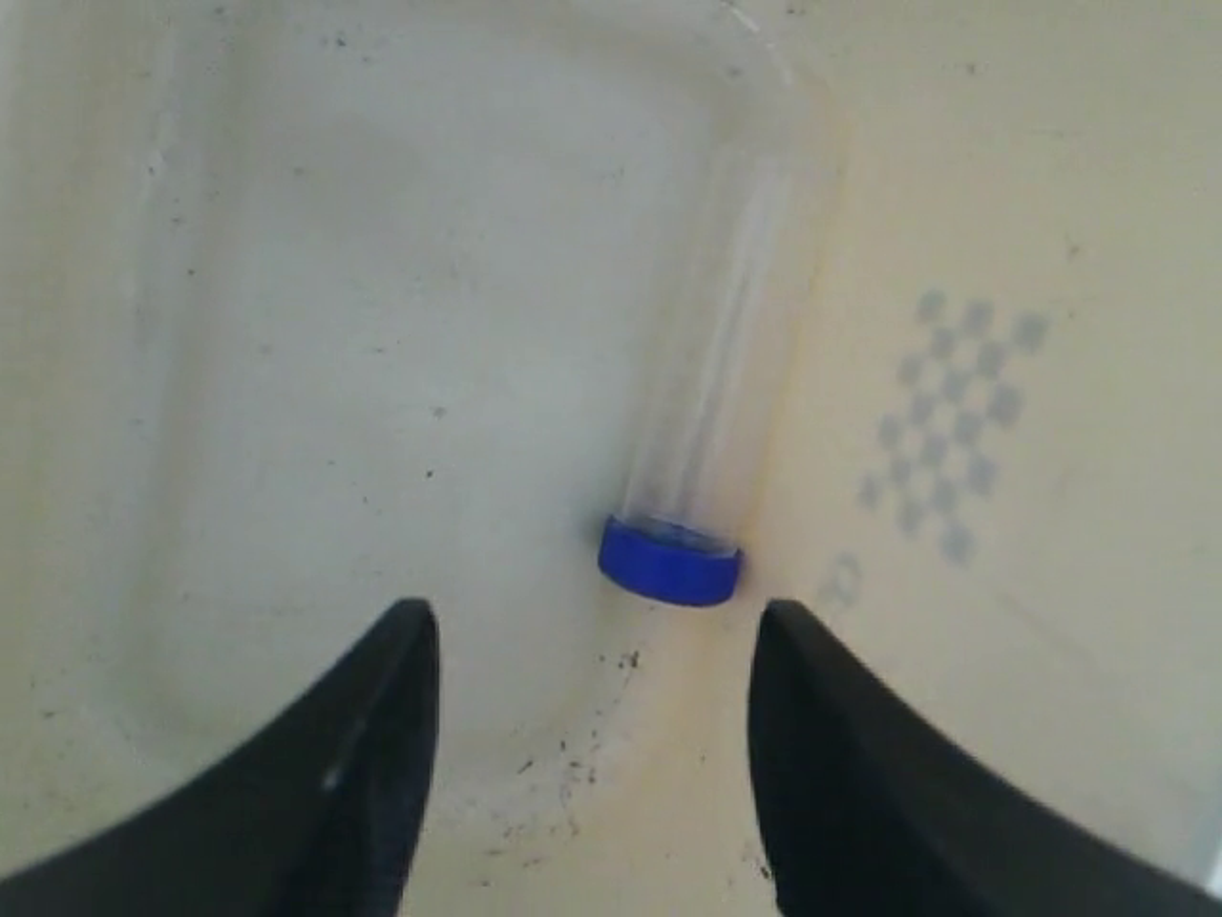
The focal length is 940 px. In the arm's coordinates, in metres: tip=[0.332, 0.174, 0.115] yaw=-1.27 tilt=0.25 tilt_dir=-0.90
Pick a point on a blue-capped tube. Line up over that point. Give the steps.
Blue-capped tube: pixel (692, 430)
Going straight down, the gripper lands at: (489, 421)
Error right in the image ≈ 0.050 m
Error up in the image ≈ -0.003 m
Image right, in the arm's axes = (cos(yaw), sin(yaw)) = (cos(-1.27), sin(-1.27)) = (0.296, -0.955)
Image up, in the arm's axes = (-sin(yaw), cos(yaw)) = (0.955, 0.296)
Move = error right · image right + error up · image up = 0.050 · (0.296, -0.955) + (-0.003) · (0.955, 0.296) = (0.012, -0.049) m
Target = tip + move = (0.332, 0.174) + (0.012, -0.049) = (0.344, 0.125) m
Distance to move = √(0.012² + (-0.049)²) = 0.050 m
Lined up before moving (within 0.02 m)? 0.050 ≥ 0.02, so no
